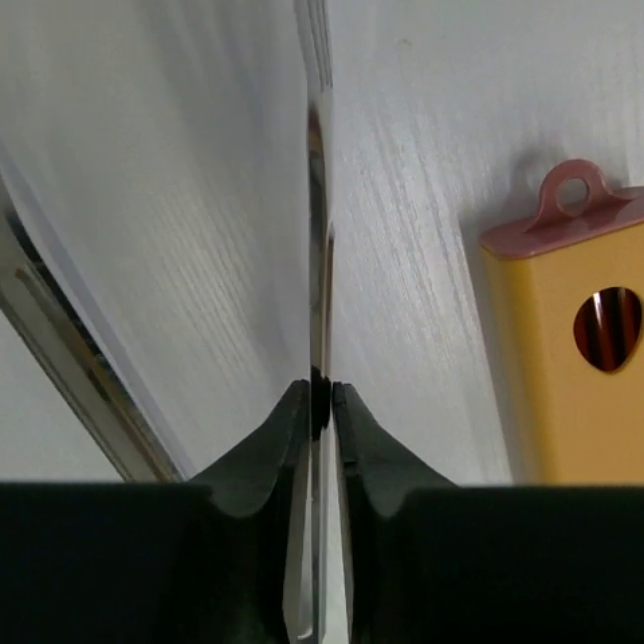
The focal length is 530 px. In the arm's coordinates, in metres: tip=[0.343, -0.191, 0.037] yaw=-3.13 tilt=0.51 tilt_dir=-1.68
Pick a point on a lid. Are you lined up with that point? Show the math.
Lid: pixel (608, 211)
Going straight down, the gripper lands at: (321, 358)
Gap right in the image ~ 0.076 m
Gap up in the image ~ 0.052 m
Image right, in the arm's axes = (cos(yaw), sin(yaw)) = (cos(-3.13), sin(-3.13)) = (-1.000, -0.012)
Image up, in the arm's axes = (-sin(yaw), cos(yaw)) = (0.012, -1.000)
Move = gap right * image right + gap up * image up = 0.076 * (-1.000, -0.012) + 0.052 * (0.012, -1.000) = (-0.075, -0.053) m
New position = tip + move = (0.343, -0.191) + (-0.075, -0.053) = (0.268, -0.244) m
Distance to move = sqrt((-0.075)**2 + (-0.053)**2) = 0.092 m
Lined up (within 0.02 m)? 0.092 >= 0.02, so no
